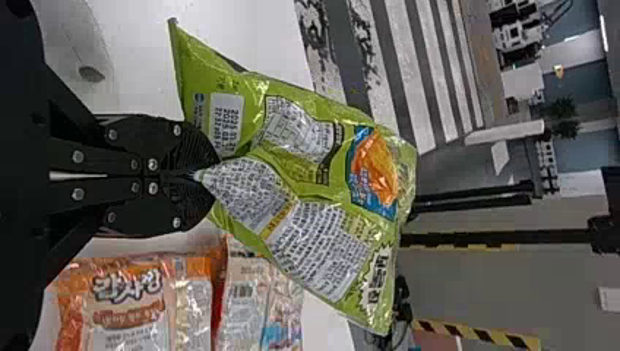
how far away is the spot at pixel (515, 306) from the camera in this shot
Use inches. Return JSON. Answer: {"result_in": 73.1}
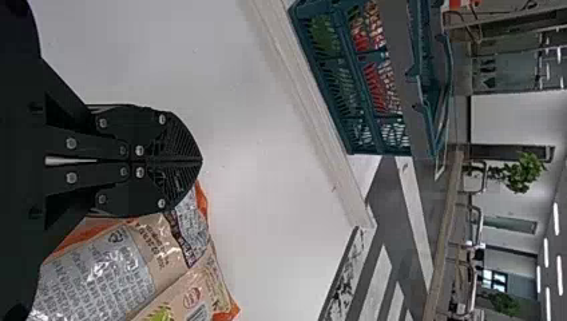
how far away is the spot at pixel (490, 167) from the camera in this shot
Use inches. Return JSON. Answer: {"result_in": 295.5}
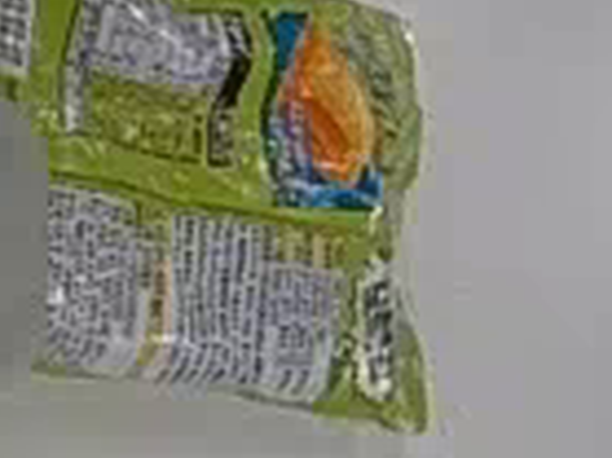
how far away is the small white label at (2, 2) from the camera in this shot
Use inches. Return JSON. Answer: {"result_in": 10.3}
